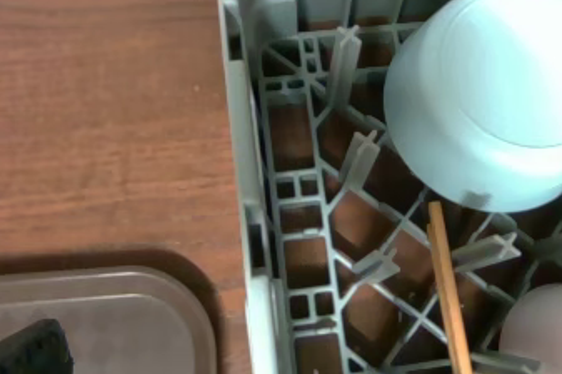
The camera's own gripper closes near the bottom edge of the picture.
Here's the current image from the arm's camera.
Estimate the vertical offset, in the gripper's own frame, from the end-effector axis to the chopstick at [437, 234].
0.085 metres down.
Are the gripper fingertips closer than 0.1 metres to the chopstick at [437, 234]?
No.
